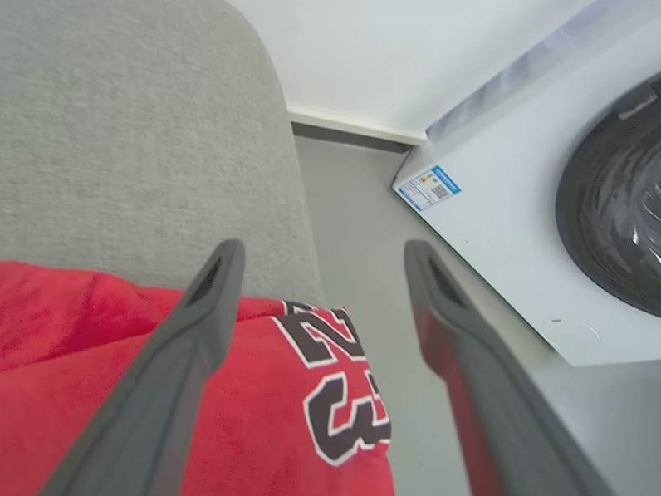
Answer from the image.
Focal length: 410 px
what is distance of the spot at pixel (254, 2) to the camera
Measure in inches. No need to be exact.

Looks like 18in.

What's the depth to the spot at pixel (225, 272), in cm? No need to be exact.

It's about 9cm away.

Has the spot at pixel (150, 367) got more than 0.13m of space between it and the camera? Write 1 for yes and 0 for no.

0

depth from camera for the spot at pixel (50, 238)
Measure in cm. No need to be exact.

The camera is 18cm from the spot at pixel (50, 238).

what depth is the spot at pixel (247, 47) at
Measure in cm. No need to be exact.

Estimated at 31cm.

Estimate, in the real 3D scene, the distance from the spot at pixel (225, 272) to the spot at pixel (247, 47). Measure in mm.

Somewhere around 281mm.

